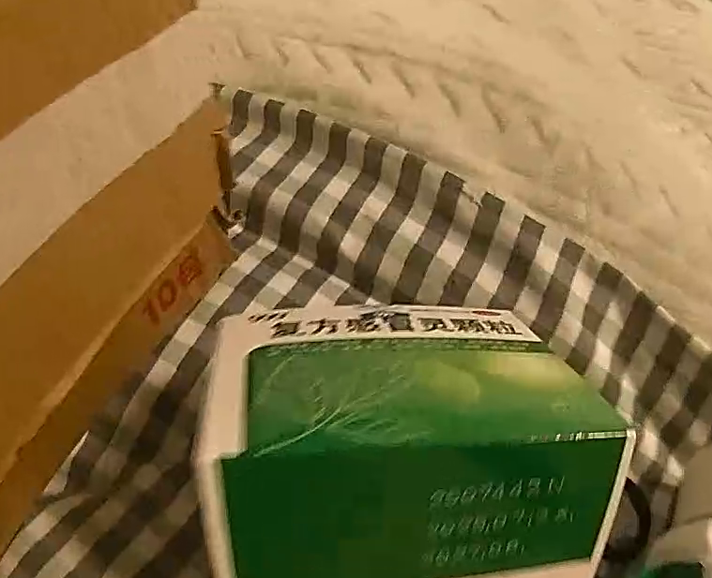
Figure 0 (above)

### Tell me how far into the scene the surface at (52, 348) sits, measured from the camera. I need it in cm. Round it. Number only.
15

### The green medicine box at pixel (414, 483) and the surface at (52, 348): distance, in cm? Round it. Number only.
11

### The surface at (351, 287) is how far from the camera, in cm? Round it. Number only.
25

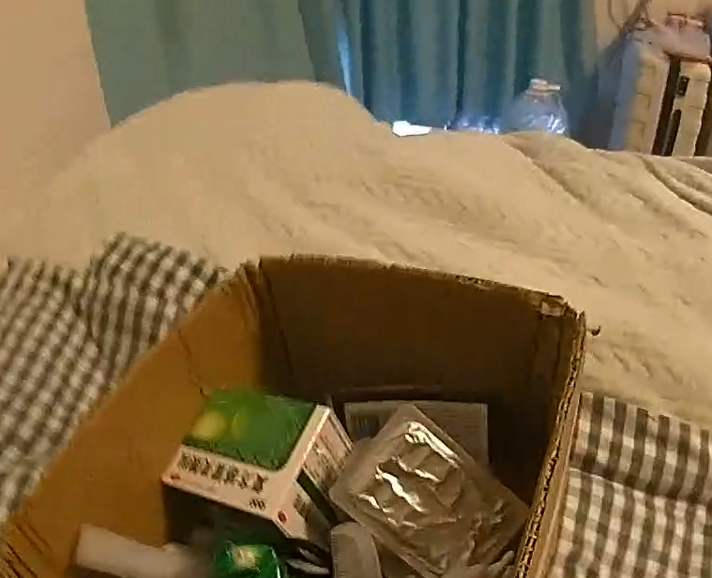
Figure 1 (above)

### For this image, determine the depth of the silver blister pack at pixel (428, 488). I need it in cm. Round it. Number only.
28

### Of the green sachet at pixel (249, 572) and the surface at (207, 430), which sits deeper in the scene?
surface at (207, 430)

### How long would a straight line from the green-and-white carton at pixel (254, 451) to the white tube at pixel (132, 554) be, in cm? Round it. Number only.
9

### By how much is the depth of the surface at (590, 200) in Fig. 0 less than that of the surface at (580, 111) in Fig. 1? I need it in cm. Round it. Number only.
178

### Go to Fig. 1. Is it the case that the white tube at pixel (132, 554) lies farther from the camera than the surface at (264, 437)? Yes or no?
No.

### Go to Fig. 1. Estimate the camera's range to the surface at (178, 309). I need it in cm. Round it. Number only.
48

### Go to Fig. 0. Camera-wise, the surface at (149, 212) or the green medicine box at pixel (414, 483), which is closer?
green medicine box at pixel (414, 483)

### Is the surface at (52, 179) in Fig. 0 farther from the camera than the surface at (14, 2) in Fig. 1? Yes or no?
No.

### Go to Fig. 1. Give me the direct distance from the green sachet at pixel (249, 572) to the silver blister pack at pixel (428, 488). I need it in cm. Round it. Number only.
10

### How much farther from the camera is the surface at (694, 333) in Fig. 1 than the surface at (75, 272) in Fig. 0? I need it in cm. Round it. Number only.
33

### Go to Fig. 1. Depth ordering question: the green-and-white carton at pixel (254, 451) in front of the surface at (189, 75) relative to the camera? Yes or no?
Yes.

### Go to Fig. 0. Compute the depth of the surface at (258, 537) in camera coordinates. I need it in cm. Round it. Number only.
10

